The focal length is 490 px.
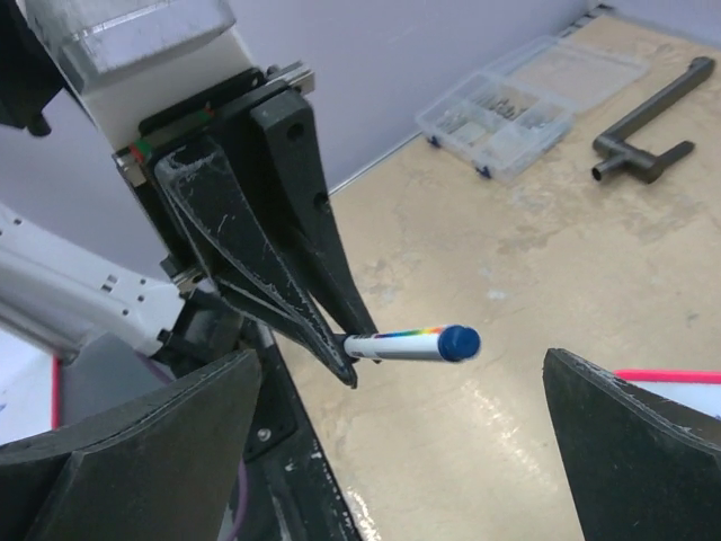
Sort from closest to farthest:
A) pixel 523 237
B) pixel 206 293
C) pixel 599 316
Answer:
pixel 599 316, pixel 206 293, pixel 523 237

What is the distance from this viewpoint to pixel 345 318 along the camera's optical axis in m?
0.22

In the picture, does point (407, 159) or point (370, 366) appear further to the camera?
point (407, 159)

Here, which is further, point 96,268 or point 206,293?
point 206,293

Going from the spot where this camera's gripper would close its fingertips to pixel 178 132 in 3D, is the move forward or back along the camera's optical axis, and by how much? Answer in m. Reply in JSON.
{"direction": "forward", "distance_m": 0.022}

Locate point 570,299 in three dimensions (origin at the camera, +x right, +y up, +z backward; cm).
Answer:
(21.9, -3.0, -49.2)

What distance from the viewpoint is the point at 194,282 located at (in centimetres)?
23.4

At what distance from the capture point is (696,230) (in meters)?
0.47

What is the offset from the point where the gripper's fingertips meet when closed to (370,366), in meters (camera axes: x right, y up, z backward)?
(0.000, -0.080, -0.403)

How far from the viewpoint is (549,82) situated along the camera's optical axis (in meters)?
0.71

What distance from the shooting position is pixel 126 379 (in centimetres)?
69.8

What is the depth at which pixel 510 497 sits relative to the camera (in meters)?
0.41

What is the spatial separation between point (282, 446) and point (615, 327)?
36.6 cm

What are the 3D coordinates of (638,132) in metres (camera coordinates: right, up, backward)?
(0.350, 0.174, -0.586)

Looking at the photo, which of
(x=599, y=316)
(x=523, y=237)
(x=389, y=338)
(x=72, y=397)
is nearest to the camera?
(x=389, y=338)

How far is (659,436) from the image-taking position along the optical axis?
7.6 centimetres

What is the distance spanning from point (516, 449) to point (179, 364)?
333 mm

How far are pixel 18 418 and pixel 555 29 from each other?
103.3 centimetres

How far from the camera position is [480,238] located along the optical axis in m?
0.59

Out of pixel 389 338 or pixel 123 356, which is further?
pixel 123 356

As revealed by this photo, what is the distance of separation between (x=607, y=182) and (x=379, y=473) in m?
0.42

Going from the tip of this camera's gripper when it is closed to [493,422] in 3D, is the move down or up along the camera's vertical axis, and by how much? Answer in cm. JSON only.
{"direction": "down", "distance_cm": 11.5}

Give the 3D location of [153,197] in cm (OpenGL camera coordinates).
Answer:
(-7.6, 2.7, -18.9)

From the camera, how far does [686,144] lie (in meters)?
0.53

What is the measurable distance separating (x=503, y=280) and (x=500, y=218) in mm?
94

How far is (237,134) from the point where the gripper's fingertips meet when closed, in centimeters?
9.9

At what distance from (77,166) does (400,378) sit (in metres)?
0.50
